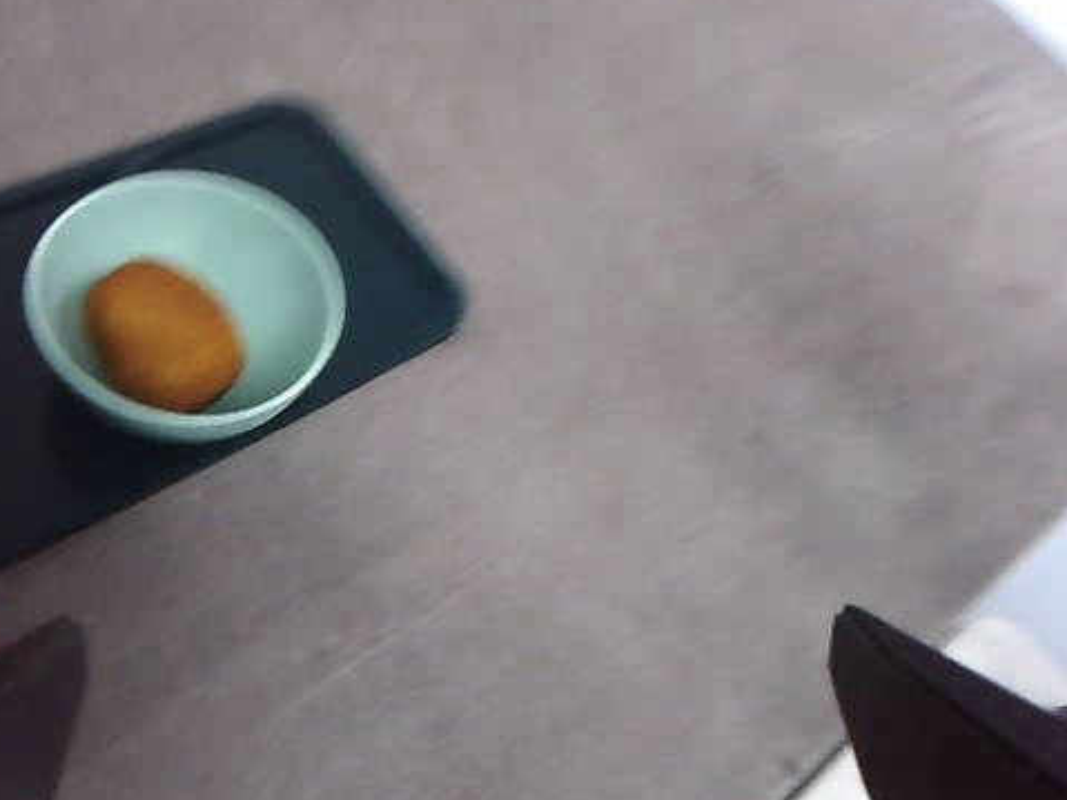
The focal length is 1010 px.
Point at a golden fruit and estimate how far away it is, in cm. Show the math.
Pixel: (165, 330)
Opposite edges: (104, 365), (221, 306)
Span in the image = sqrt((221 - 104)^2 + (365 - 306)^2) = 131 px
Physical span ≈ 5.3 cm
Depth = focal length * physical span / span in the image = 1010 * 5.3 / 131 = 40.9 cm
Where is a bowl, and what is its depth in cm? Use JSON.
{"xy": [212, 219], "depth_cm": 45.4}
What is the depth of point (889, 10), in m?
0.764
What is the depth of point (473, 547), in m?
0.454
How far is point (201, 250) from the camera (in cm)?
46.2
